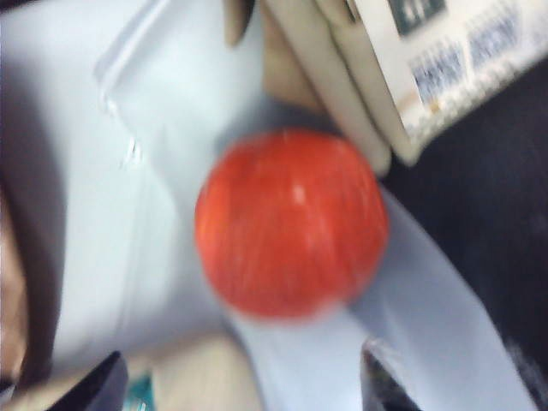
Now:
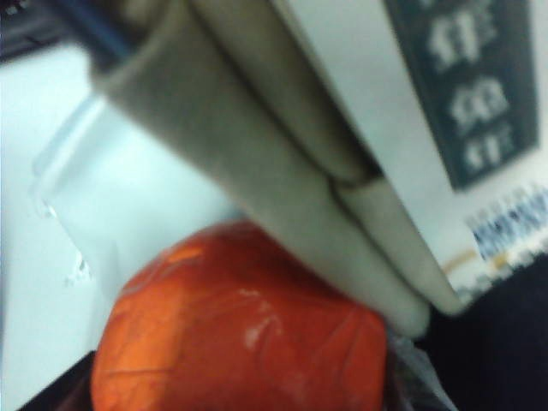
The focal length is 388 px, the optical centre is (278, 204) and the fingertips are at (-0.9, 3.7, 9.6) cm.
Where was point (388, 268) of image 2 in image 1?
[361, 103]
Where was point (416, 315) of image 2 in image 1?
[380, 152]
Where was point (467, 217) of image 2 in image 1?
[410, 61]
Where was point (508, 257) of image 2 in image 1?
[439, 104]
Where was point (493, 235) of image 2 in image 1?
[427, 81]
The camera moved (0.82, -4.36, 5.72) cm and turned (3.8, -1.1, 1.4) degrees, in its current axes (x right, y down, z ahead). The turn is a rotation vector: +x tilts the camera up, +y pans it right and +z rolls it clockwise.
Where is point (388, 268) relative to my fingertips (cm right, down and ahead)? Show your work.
Match in image 1: (361, 103)
Lens distortion: small
Corrected for the turn = (361, 103) rotated by (-3.8, 1.1, -1.4) degrees = (365, 128)
Parallax in y = 128 - 268 = -140 px
Pixels from centre = 128 - 204 = -76 px
Depth = (focal length · move down - pixels from centre · move ahead) / parallax = (388 · (-4.36) - (-76) · 5.72) / (-140) = (-1691.68 - (-434.72)) / (-140) = -1256.96 / (-140) = 9.0 cm
Right of the camera = (x - centre x) · depth / focal length = (388 - 278) · 9.0 / 388 = 2.6 cm
Down from the camera = (y - centre y) · depth / focal length = (268 - 204) · 9.0 / 388 = 1.5 cm
Offset = (right, down, depth) - fingertips = (2.6, 1.5, 9.0) - (-0.9, 3.7, 9.6) = (3.5, -2.2, -0.6) cm
Between the fingers? no
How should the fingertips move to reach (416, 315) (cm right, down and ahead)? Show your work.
Match in image 1: (380, 152)
Lens distortion: small
Corrected for the turn = (380, 152) rotated by (-3.8, 1.1, -1.4) degrees = (386, 175)
Parallax in y = 175 - 315 = -140 px
Pixels from centre = 175 - 204 = -29 px
Depth = (focal length · move down - pixels from centre · move ahead) / parallax = (388 · (-4.36) - (-29) · 5.72) / (-140) = (-1691.68 - (-165.88)) / (-140) = -1525.8 / (-140) = 10.9 cm
Right of the camera = (x - centre x) · depth / focal length = (416 - 278) · 10.9 / 388 = 3.9 cm
Down from the camera = (y - centre y) · depth / focal length = (315 - 204) · 10.9 / 388 = 3.1 cm
Offset = (right, down, depth) - fingertips = (3.9, 3.1, 10.9) - (-0.9, 3.7, 9.6) = (4.8, -0.6, 1.3) cm
Between the fingers? no
